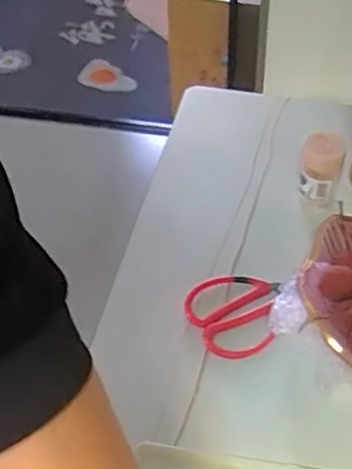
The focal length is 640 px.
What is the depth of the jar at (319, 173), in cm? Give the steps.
Endpoints: (329, 132), (315, 205)
True size ≈ 8.7 cm
Size in the image = √((329 − 315)² + (205 − 132)²) = 74 px
Distance = focal length × true size ÷ size in the image = 640 × 8.7 ÷ 74 = 75.2 cm
